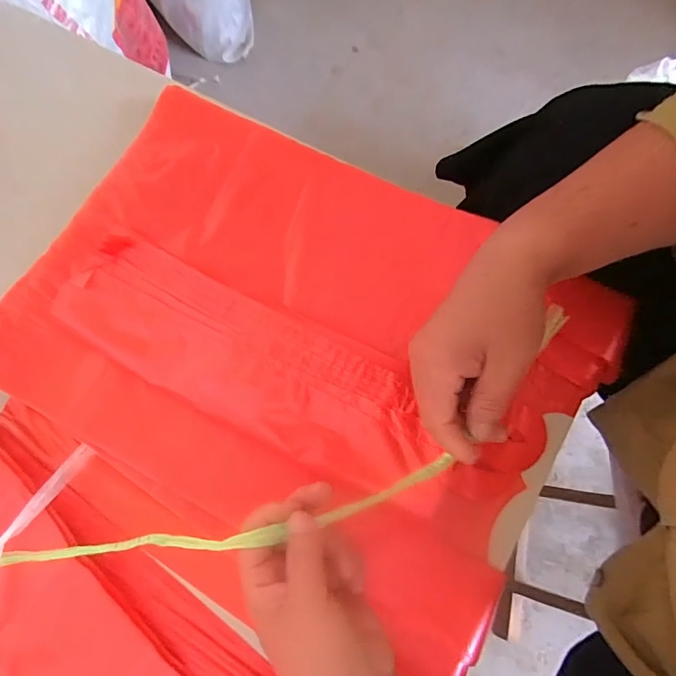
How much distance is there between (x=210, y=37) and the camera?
958 mm

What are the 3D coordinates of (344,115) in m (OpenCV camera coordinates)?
(0.004, -0.506, 1.015)

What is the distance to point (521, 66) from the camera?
1025mm

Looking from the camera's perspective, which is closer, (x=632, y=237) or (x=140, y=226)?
(x=632, y=237)

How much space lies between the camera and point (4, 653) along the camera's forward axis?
0.258m

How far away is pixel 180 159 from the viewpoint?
1.387 ft

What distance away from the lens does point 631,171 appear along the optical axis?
302 millimetres

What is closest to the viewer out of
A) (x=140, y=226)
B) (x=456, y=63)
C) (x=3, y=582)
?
(x=3, y=582)

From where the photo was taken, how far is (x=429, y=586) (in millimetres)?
333

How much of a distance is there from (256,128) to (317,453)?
338 mm

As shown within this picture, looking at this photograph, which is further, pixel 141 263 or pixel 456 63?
pixel 456 63

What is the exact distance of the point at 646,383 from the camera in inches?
16.17

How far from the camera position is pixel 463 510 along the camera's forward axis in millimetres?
355

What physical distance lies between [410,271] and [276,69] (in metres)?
0.826

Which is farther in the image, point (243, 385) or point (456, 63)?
point (456, 63)

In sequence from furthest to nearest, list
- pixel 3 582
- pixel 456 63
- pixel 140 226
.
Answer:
1. pixel 456 63
2. pixel 140 226
3. pixel 3 582

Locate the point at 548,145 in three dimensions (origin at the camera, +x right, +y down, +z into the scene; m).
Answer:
(0.206, -0.190, 0.469)

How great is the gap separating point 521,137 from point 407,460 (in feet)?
1.148

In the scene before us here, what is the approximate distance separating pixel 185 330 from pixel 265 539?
0.586 feet

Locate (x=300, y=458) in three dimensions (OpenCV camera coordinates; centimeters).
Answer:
(-3.2, 9.8, 33.3)

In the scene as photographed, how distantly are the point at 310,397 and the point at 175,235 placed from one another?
21.2 cm

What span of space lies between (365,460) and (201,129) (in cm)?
36.6

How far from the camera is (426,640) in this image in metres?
0.318
